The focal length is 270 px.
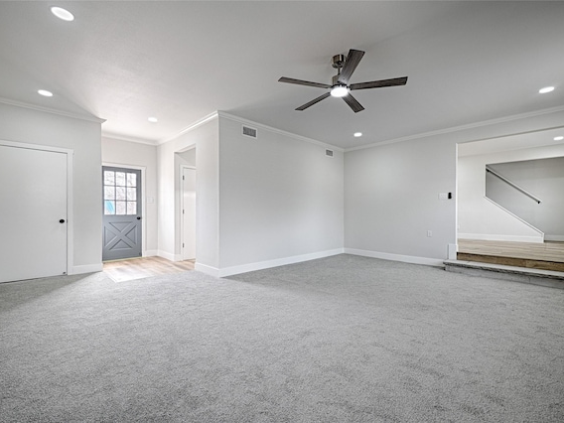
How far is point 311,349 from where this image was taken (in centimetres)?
222

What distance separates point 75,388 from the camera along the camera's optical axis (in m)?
1.76

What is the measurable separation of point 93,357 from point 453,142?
21.1ft

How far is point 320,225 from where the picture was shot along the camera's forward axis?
21.7 feet

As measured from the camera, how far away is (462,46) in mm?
2673

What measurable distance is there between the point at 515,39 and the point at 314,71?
2026mm

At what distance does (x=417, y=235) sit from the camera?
5.80 meters

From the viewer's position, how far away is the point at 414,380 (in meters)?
1.77

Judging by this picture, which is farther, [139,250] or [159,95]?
[139,250]

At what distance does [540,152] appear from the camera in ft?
23.0

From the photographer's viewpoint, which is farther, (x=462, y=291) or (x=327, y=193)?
(x=327, y=193)

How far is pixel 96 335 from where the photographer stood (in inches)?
99.3

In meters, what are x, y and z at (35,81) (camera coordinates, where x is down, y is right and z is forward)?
(-1.72, -3.27, 3.65)

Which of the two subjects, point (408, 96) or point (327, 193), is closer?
point (408, 96)

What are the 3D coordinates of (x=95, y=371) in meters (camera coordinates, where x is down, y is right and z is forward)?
(1.14, -1.32, 1.94)

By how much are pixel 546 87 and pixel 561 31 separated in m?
1.51

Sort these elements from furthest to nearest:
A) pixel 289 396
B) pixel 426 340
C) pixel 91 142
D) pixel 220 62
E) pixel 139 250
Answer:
1. pixel 139 250
2. pixel 91 142
3. pixel 220 62
4. pixel 426 340
5. pixel 289 396

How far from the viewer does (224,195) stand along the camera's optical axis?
15.6 feet

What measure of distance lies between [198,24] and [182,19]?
13 centimetres

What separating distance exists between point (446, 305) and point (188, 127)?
5416mm

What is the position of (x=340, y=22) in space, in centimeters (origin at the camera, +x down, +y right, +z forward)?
(-169, 52, 236)

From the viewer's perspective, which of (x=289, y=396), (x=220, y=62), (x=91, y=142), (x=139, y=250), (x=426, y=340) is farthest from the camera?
(x=139, y=250)

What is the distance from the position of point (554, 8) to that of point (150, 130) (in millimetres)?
6280
